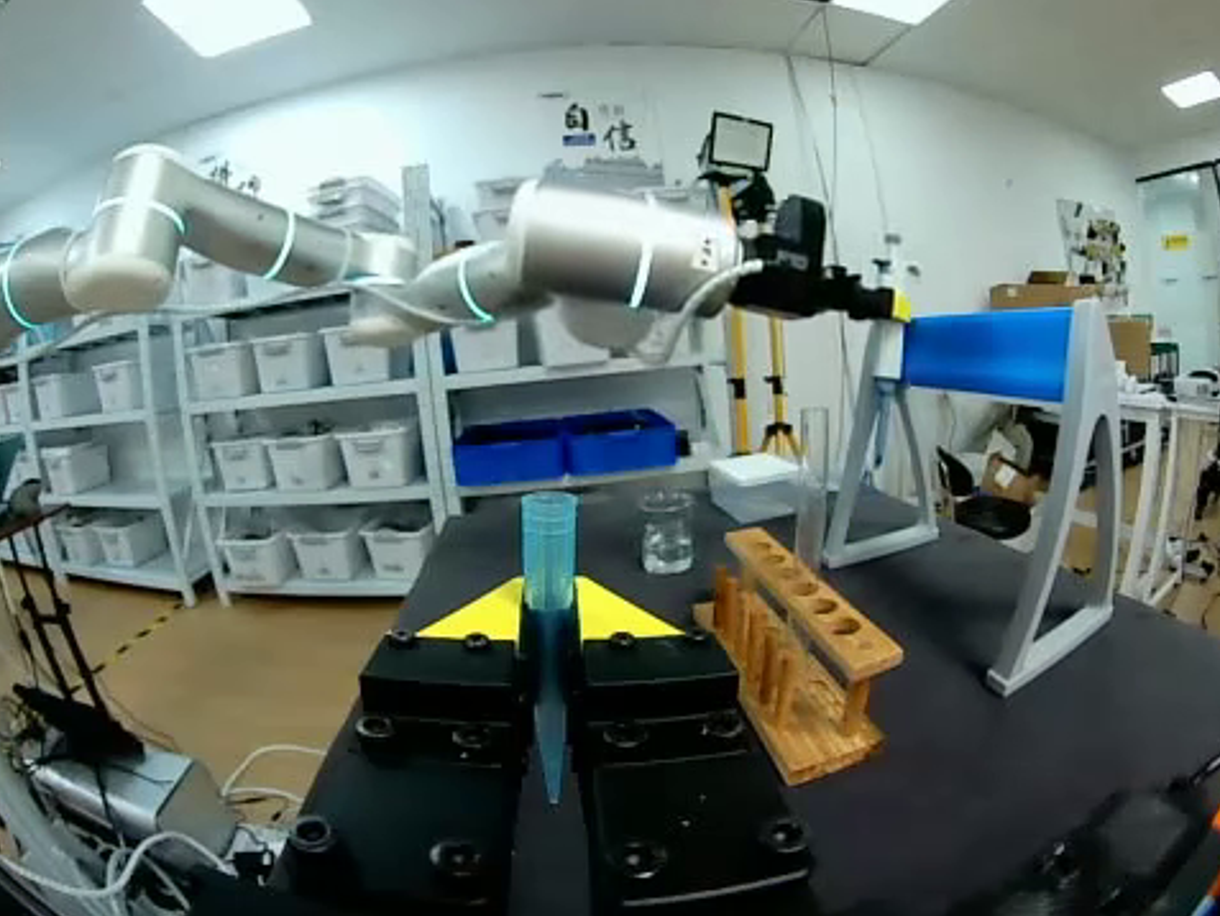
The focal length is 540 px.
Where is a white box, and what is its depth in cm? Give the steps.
Position in the image: (379, 454)
Edge pixels: (376, 422), (382, 484)
Size in the image = sqrt((382 - 376)^2 + (484 - 422)^2) = 62 px
True size: about 24.5 cm
Depth = focal length * true size / size in the image = 540 * 24.5 / 62 = 213.4 cm
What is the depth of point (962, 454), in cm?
242.5
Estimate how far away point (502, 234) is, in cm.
208.9
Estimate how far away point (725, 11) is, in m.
2.115
